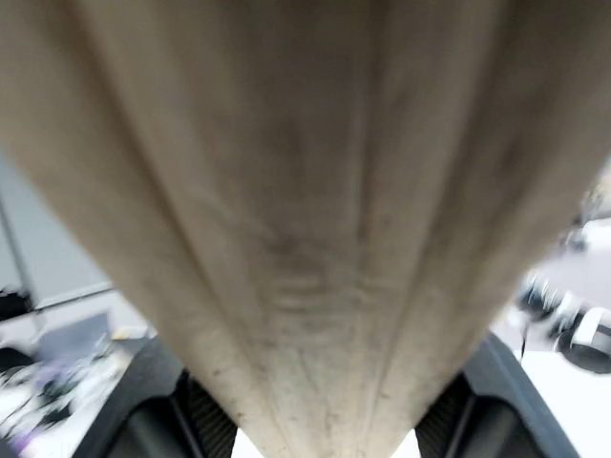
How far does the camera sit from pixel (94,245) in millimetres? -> 43 mm
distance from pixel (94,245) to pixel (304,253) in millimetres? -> 31 mm
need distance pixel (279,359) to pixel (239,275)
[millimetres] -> 21 mm
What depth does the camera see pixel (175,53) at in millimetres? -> 32 mm
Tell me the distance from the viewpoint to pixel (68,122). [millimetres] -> 35 mm
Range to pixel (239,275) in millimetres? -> 44 mm
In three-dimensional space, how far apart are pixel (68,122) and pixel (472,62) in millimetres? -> 48 mm
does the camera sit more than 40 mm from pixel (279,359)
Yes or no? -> yes
